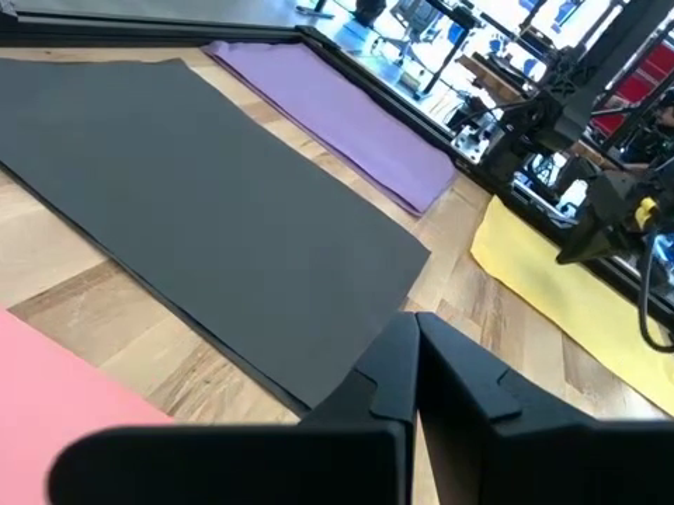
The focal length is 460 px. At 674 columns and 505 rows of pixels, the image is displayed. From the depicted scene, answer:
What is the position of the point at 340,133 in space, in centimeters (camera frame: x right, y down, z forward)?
(0.5, -13.5, 52.4)

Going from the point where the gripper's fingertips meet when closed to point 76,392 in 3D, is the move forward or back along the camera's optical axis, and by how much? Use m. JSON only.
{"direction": "forward", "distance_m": 0.083}

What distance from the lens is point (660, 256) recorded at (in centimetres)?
44.7

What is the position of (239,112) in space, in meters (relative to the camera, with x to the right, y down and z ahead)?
(-0.091, -0.131, 0.439)

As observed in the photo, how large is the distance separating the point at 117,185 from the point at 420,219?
0.931 ft

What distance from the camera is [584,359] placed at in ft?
1.39

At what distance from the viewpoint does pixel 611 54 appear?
0.55 m

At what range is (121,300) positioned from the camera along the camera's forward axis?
0.765 feet

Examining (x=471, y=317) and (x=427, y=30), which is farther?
(x=427, y=30)

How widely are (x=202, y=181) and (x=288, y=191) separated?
0.07 metres

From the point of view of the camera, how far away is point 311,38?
2.298 feet

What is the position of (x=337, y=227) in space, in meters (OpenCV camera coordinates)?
(0.002, -0.020, 0.374)

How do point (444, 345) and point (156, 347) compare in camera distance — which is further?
point (156, 347)

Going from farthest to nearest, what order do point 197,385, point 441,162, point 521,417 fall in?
point 441,162, point 197,385, point 521,417

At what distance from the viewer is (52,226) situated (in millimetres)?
246

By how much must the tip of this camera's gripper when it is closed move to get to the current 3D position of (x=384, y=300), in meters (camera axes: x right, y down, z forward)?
(0.015, 0.015, 0.225)

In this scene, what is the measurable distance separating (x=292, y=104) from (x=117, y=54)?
175 mm

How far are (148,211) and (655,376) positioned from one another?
1.748ft

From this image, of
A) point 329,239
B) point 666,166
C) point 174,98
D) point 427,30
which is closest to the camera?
point 329,239

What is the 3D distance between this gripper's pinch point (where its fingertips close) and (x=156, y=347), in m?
0.16

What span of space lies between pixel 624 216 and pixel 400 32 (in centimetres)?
368.4

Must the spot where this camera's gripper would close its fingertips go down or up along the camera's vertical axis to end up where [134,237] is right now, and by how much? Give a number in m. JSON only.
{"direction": "up", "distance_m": 0.028}

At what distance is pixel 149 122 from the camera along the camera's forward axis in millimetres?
352

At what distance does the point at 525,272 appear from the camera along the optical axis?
504 millimetres

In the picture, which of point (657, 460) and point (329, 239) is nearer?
point (657, 460)

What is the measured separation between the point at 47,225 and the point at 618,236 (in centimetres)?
51.6

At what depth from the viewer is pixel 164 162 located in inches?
12.91
